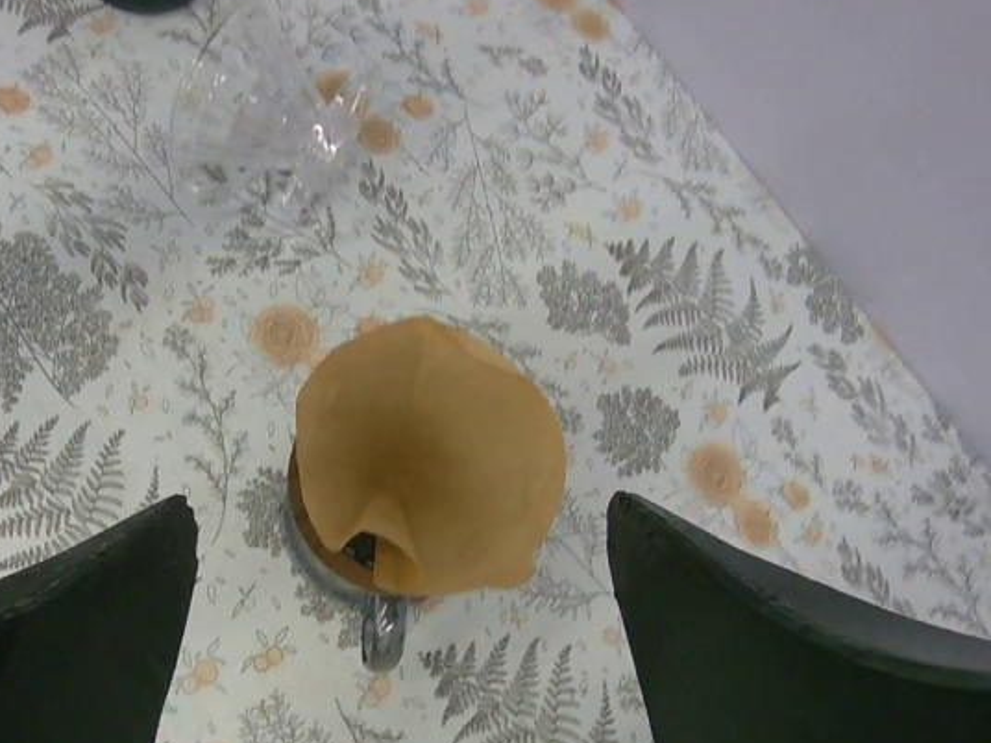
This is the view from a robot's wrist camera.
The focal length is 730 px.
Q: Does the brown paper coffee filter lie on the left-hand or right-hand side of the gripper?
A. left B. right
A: B
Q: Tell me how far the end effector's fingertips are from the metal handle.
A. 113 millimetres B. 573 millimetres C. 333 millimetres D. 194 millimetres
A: D
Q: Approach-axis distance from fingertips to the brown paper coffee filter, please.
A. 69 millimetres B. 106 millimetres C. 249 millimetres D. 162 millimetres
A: B
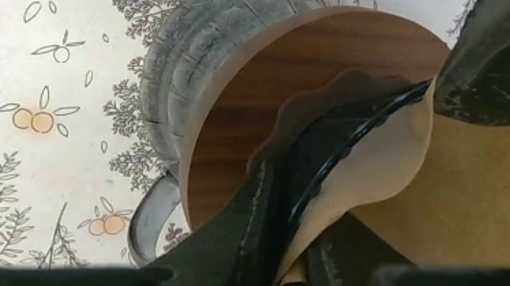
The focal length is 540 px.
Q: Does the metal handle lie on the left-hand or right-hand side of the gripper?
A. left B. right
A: A
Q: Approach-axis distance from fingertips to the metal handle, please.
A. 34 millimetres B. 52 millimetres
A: B
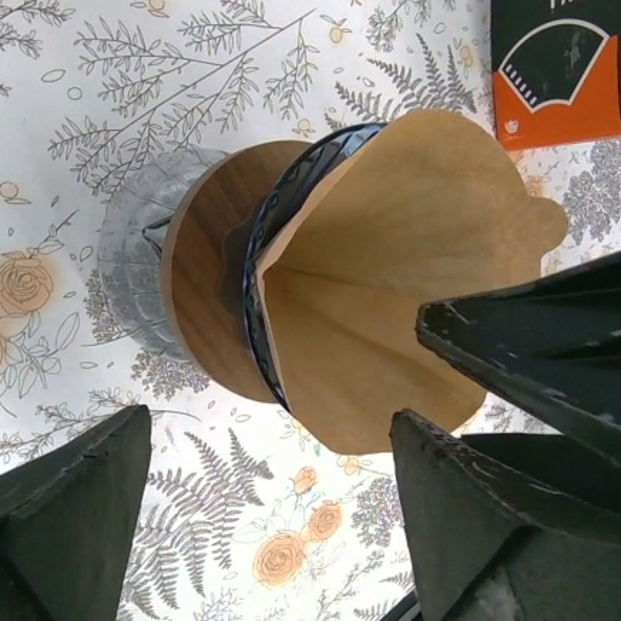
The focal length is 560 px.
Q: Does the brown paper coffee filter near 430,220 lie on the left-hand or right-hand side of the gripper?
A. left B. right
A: B
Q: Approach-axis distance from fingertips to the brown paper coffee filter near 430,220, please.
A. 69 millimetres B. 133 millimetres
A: A
